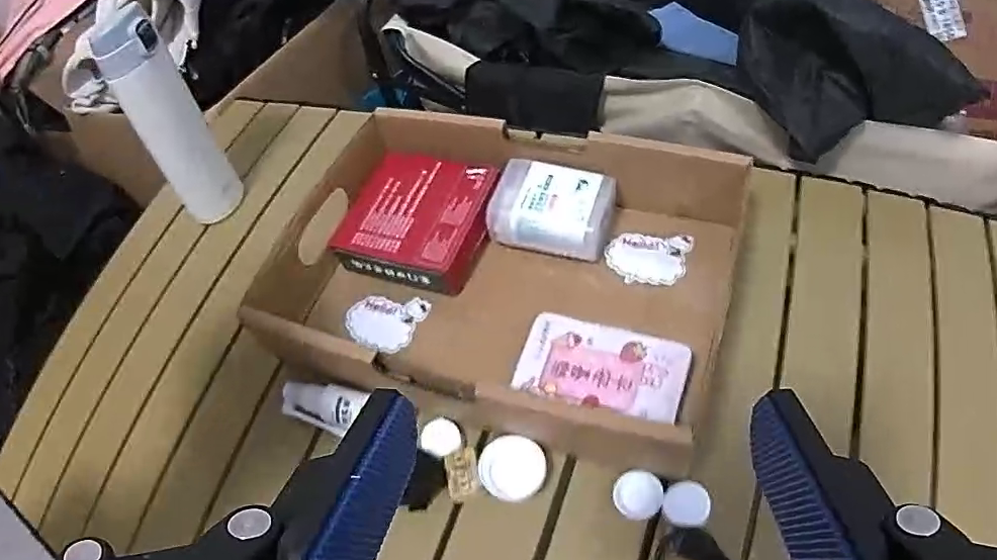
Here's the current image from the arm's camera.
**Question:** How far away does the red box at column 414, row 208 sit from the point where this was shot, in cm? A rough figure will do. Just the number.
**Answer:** 46

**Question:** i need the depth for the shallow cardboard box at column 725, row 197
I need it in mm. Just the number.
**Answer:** 448

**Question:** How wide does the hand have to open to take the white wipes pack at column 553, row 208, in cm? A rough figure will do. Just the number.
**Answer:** 9

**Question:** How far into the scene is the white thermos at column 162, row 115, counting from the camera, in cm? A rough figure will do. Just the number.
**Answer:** 43

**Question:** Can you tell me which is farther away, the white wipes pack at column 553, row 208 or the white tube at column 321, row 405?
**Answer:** white wipes pack

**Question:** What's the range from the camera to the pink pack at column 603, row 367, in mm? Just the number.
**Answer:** 382

